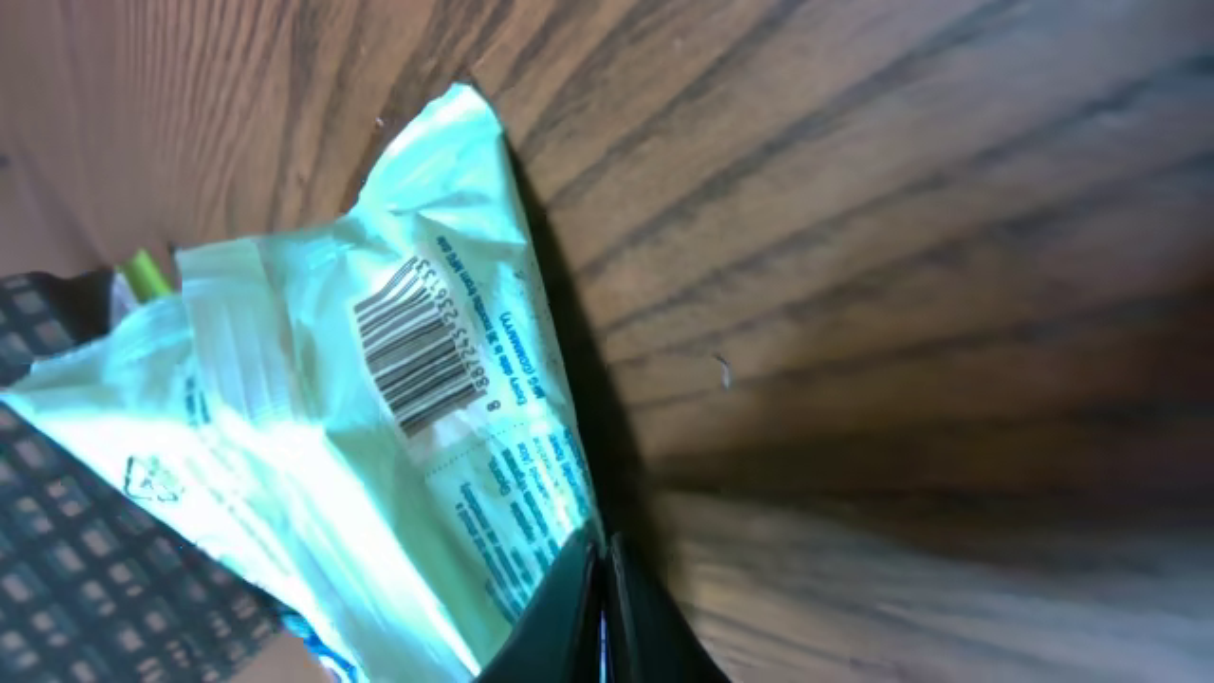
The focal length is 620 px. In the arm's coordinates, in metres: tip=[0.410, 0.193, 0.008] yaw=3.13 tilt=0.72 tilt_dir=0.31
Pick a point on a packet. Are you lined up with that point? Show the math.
Packet: at (317, 406)
Spot straight below the gripper: (666, 495)
Error right in the image ≈ -0.047 m
Error up in the image ≈ 0.016 m
Image right, in the arm's axes = (cos(yaw), sin(yaw)) = (cos(3.13), sin(3.13)) = (-1.000, 0.012)
Image up, in the arm's axes = (-sin(yaw), cos(yaw)) = (-0.012, -1.000)
Move = error right × image right + error up × image up = -0.047 × (-1.000, 0.012) + 0.016 × (-0.012, -1.000) = (0.047, -0.017) m
Target = tip + move = (0.410, 0.193) + (0.047, -0.017) = (0.457, 0.176) m
Length of the move = √(0.047² + (-0.017)²) = 0.050 m
Lined up (within 0.02 m)? 0.050 ≥ 0.02, so no
